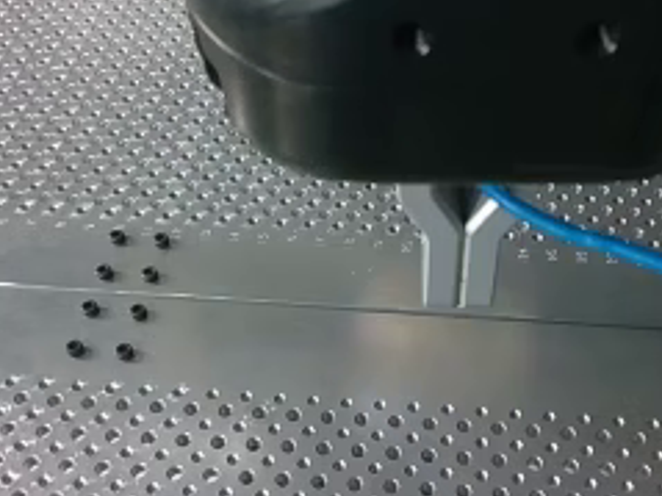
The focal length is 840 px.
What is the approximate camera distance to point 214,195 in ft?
2.012

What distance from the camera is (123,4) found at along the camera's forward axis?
77.1 cm

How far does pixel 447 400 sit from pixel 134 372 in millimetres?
189

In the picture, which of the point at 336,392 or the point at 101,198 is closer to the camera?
the point at 336,392

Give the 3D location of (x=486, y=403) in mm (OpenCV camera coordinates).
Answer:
(92, 92, 494)

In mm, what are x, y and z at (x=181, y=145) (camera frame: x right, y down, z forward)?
(-113, -78, 648)

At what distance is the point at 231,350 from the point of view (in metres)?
0.526

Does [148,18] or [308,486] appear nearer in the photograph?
[308,486]

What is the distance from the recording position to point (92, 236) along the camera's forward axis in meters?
0.591

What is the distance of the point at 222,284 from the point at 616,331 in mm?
256

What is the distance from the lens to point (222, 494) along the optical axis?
0.470 metres

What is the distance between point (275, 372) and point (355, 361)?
4.9 centimetres

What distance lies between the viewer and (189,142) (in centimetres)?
65.1

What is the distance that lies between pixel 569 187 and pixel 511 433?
0.212 m

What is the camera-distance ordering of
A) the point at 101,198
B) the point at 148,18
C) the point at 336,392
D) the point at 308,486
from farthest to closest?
the point at 148,18 → the point at 101,198 → the point at 336,392 → the point at 308,486

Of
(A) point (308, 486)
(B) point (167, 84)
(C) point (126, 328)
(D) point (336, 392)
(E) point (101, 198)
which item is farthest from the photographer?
(B) point (167, 84)

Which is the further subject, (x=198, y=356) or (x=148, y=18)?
(x=148, y=18)

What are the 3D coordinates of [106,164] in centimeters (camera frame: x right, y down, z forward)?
(-16.5, -6.1, 63.7)

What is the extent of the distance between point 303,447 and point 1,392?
183 mm

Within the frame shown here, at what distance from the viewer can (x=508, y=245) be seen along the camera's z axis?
1.877 feet

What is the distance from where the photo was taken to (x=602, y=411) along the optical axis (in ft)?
1.595

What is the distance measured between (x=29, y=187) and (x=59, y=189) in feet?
0.075

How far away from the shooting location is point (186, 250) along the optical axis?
22.85 inches
